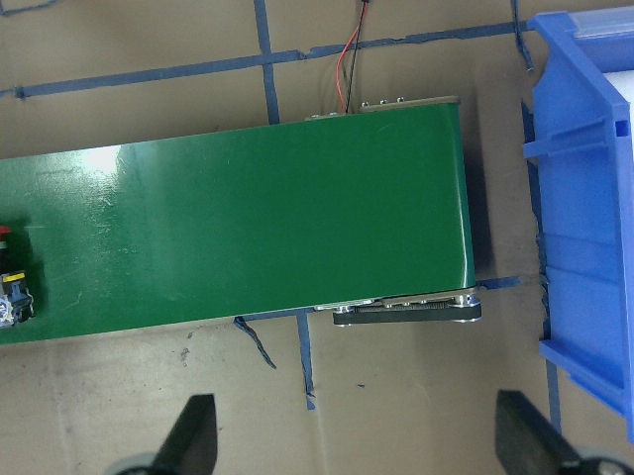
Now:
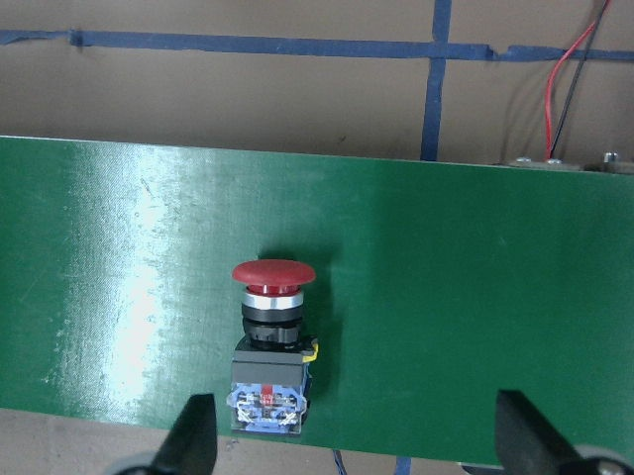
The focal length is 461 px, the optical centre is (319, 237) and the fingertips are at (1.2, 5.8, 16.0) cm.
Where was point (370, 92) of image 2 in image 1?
[228, 94]
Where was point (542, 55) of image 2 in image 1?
[332, 51]
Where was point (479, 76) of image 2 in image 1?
[296, 71]
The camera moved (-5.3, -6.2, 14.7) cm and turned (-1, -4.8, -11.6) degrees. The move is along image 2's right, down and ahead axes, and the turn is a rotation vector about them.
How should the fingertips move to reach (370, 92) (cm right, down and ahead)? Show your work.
Same point in image 1: (228, 94)
Lens distortion: small
Without the rotation = (228, 94) rotated by (1, 4.8, 11.6) degrees = (298, 75)
Disparity in x = 298 - 370 = -72 px
Pixels from centre = 298 - 319 = -21 px
Depth = (focal length * move right - pixels from centre * move ahead) / disparity = (461 * (-5.3) - (-21) * 14.7) / (-72) = (-2443.3 - (-308.7)) / (-72) = -2134.6 / (-72) = 29.6 cm
Right of the camera = (x - centre x) * depth / focal length = (370 - 319) * 29.6 / 461 = 3.3 cm
Down from the camera = (y - centre y) * depth / focal length = (92 - 237) * 29.6 / 461 = -9.3 cm
From the fingertips = (right, down, depth) - fingertips = (3.3, -9.3, 29.6) - (1.2, 5.8, 16.0) = (2.1, -15.1, 13.6) cm
Would closing now pinch that exact spot? no
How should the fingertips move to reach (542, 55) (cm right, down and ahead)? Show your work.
Same point in image 1: (332, 51)
Lens distortion: small
Without the rotation = (332, 51) rotated by (1, 4.8, 11.6) degrees = (410, 50)
Disparity in x = 410 - 542 = -132 px
Pixels from centre = 410 - 319 = 91 px
Depth = (focal length * move right - pixels from centre * move ahead) / disparity = (461 * (-5.3) - 91 * 14.7) / (-132) = (-2443.3 - 1337.7) / (-132) = -3781 / (-132) = 28.6 cm
Right of the camera = (x - centre x) * depth / focal length = (542 - 319) * 28.6 / 461 = 13.8 cm
Down from the camera = (y - centre y) * depth / focal length = (55 - 237) * 28.6 / 461 = -11.3 cm
From the fingertips = (right, down, depth) - fingertips = (13.8, -11.3, 28.6) - (1.2, 5.8, 16.0) = (12.6, -17.1, 12.6) cm
Would closing now pinch that exact spot? no
